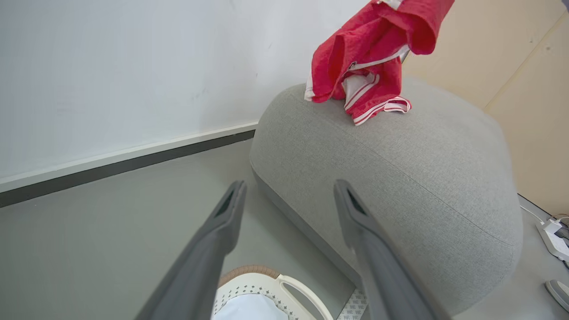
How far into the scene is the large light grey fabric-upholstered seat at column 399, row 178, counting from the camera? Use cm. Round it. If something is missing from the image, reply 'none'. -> Around 36cm.
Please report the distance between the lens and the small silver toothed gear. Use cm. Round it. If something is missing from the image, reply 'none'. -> none
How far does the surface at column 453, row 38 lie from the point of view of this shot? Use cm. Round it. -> I'd say 120cm.
